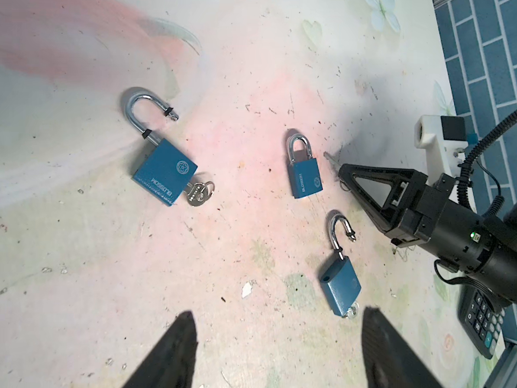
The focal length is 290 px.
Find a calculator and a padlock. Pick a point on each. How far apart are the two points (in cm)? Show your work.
Calculator: at (480, 318), depth ≈ 48.9 cm
Padlock: at (304, 172), depth ≈ 30.7 cm
Offset in the image plane ≈ 39.6 cm
Depth offset = 48.9 - 30.7 = 18.2 cm
Straight-line distance = √(offset in the image plane² + depth offset²) = √(39.6² + 18.2²) = 43.6 cm
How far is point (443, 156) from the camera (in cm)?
30.7
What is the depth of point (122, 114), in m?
0.224
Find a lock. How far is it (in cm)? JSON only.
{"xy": [166, 172], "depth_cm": 22.3}
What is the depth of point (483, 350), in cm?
49.3
